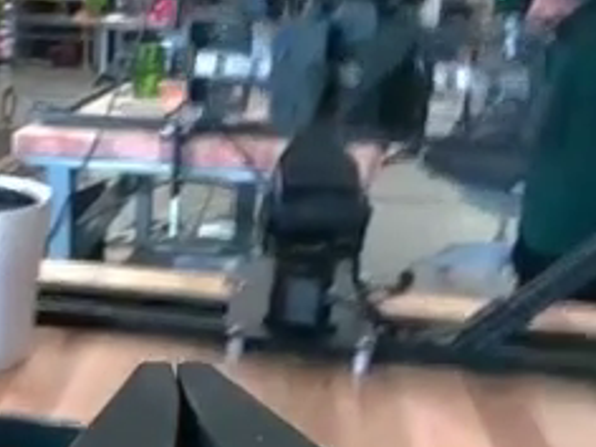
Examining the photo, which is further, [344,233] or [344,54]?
[344,233]

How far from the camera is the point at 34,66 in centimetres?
534.2

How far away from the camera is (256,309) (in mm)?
751

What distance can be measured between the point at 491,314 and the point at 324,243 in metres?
0.153

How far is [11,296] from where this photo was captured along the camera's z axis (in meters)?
0.621

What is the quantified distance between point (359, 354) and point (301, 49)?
336 millimetres

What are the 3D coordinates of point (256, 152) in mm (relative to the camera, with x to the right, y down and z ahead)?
(-93, -150, 1779)

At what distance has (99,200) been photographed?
7.607 ft

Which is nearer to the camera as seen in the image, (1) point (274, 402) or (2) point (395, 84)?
(2) point (395, 84)

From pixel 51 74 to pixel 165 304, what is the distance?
484.7cm

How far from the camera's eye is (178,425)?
8.5 centimetres

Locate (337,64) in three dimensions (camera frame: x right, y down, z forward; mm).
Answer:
(19, -85, 458)

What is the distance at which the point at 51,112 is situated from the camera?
194.2 centimetres

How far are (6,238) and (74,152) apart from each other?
1.253 m

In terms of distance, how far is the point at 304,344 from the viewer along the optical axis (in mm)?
727

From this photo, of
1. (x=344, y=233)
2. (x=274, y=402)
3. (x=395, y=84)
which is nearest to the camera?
(x=395, y=84)

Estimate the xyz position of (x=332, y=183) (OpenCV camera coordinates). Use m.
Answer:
(0.025, -0.033, 0.699)

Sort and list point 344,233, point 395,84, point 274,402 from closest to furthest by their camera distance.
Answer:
point 395,84 → point 274,402 → point 344,233

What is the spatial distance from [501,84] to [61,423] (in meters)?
0.339

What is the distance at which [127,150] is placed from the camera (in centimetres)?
181.7

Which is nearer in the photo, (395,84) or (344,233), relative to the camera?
(395,84)

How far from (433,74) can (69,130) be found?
148.5 cm

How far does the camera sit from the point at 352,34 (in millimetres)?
459
